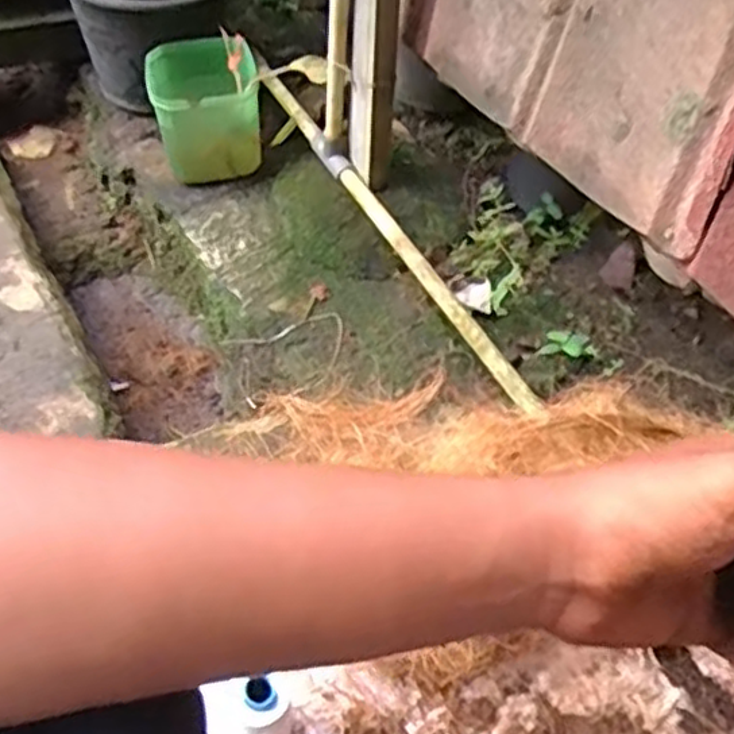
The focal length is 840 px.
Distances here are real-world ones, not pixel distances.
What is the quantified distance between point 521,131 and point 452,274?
0.237m

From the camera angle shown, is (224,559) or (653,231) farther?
(653,231)

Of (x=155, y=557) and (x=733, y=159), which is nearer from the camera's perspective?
(x=155, y=557)

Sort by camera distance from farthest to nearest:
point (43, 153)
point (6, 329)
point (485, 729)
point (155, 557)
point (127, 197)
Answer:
point (43, 153) → point (127, 197) → point (6, 329) → point (485, 729) → point (155, 557)

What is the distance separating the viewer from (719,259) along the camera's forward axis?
27.88 inches

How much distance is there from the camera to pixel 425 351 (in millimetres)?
987

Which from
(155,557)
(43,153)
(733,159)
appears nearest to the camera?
(155,557)

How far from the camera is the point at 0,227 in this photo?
3.623ft

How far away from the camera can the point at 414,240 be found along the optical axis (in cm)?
105.7

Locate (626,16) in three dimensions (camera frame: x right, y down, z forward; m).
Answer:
(0.222, -0.300, 0.719)

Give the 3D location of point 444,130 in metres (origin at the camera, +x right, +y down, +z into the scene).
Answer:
(0.112, -0.342, 1.205)

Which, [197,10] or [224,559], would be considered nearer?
[224,559]

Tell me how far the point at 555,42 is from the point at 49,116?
3.212 feet

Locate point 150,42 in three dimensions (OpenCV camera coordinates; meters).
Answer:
(-0.307, -0.460, 1.156)

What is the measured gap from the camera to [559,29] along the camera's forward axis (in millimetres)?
779

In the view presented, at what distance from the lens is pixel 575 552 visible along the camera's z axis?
300 mm

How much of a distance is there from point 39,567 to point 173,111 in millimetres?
946

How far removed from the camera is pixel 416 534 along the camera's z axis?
291 millimetres

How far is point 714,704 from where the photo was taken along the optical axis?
29.55 inches

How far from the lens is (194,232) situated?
3.675 ft

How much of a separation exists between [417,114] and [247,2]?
32.5 cm

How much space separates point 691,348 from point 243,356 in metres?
0.536

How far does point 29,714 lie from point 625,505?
0.691 ft
